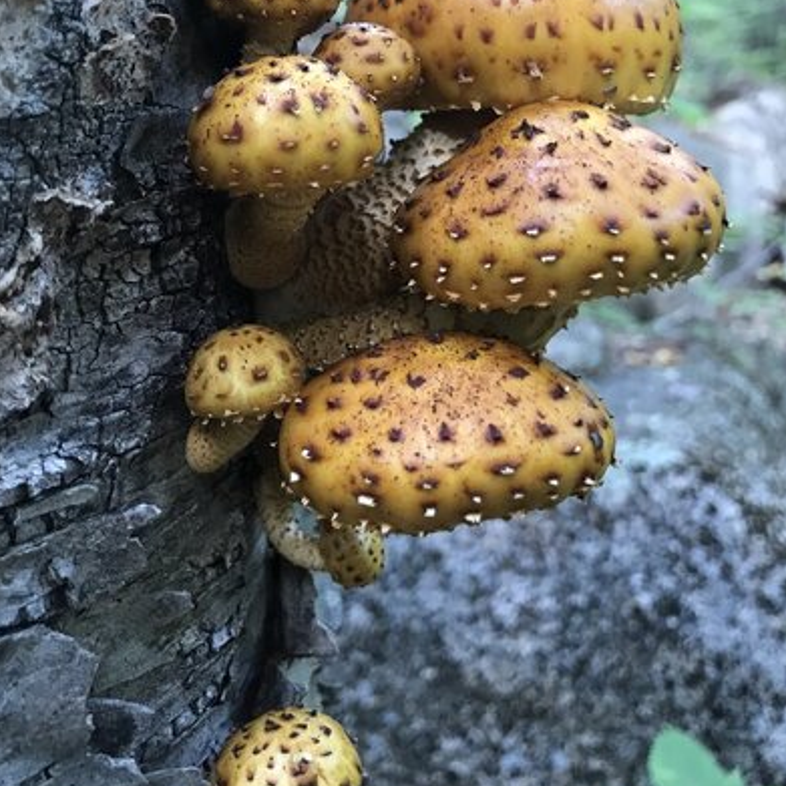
If I drew a straight line from the spot at (529,592) to the mushroom cluster @ (421,262), how long would it be? (Unit: centimetres) Format: JSON
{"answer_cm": 32.5}

Along the viewing direction, how far away is the spot at (165,336)? (Unit: centimetres) Format: JSON
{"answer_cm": 38.3}

Report the depth value at the mushroom growing on bark @ (439,435). (Unit: centimetres) Format: JSON
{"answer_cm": 37.0}

Let me check the distance from the scaly mushroom cap @ (527,17) to the mushroom growing on bark @ (439,435). (Unit: centimetres) Format: JSON
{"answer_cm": 11.2}

distance the spot at (684,555) and the spot at (764,688)
(Unit: centimetres) Format: JSON
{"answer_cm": 6.4}

